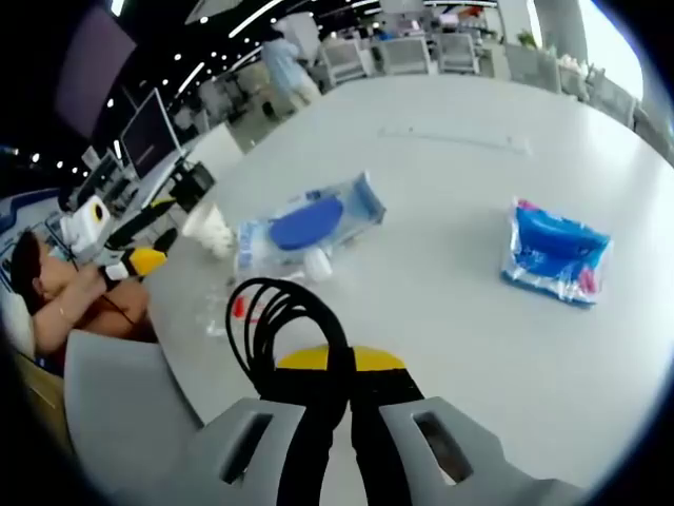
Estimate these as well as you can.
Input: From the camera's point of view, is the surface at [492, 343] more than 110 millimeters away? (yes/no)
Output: Yes
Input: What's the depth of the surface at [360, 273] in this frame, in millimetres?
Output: Around 236 millimeters
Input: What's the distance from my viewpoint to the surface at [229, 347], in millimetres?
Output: Around 232 millimeters
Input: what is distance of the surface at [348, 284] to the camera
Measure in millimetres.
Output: Around 233 millimeters
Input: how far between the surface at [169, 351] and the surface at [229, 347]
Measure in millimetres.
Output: Around 156 millimeters
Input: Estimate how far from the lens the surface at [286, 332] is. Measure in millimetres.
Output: Around 222 millimeters
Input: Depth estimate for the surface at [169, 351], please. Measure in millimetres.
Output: Around 259 millimeters
